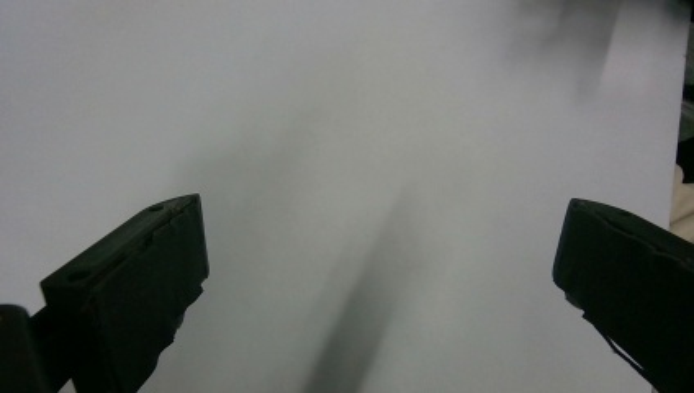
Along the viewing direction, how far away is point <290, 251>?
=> 17.2 centimeters.
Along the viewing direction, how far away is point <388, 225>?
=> 18.3 centimeters.
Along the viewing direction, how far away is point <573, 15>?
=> 25.8 centimeters.
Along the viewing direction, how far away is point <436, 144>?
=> 20.4 centimeters.
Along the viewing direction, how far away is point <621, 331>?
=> 7.1 centimeters.
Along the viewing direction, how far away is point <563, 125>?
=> 22.1 centimeters.
